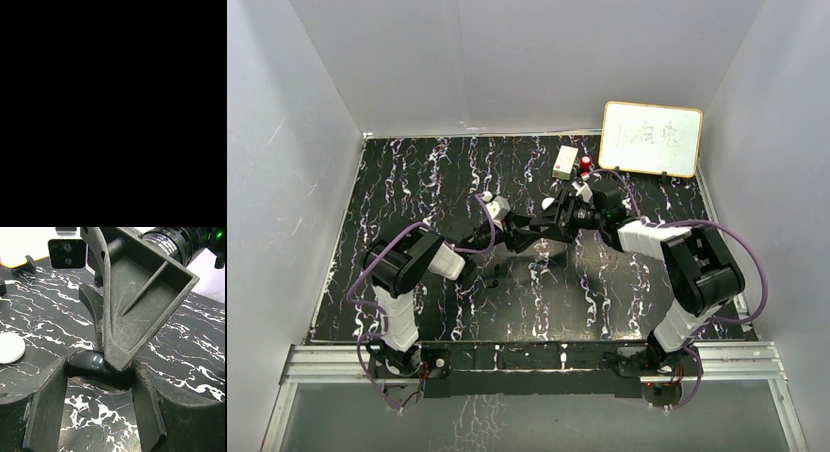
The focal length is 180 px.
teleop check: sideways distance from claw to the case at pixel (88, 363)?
0.006 m to the left
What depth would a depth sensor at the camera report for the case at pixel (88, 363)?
0.114 m
